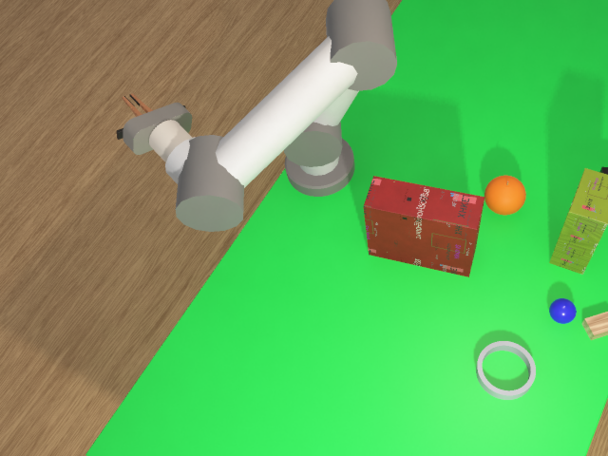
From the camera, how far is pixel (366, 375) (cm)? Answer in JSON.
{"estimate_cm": 112.1}
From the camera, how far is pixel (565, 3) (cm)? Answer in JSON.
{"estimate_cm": 149.9}
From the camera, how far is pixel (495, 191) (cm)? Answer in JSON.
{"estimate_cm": 119.9}
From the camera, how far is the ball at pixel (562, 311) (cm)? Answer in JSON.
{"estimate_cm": 109.0}
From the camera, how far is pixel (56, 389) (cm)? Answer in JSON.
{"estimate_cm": 185.9}
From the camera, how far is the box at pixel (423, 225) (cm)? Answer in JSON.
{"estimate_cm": 108.5}
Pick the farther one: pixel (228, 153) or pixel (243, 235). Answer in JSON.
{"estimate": "pixel (243, 235)"}
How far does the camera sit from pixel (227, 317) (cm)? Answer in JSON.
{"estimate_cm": 121.2}
